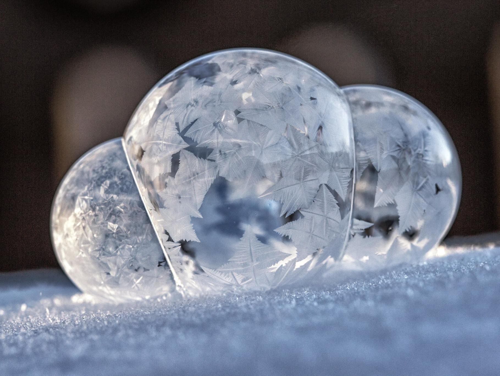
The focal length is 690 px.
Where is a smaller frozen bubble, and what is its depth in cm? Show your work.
Pixel: (400, 177)
Edge pixels: (394, 89), (404, 259)
Span in the image = sqrt((404 - 394)**2 + (259 - 89)**2) = 170 px
Real span ~ 4.3 cm
Depth = focal length * real span / span in the image = 690 * 4.3 / 170 = 17.5 cm
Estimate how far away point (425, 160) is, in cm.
17.6
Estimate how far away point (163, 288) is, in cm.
17.2
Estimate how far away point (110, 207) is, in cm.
17.1
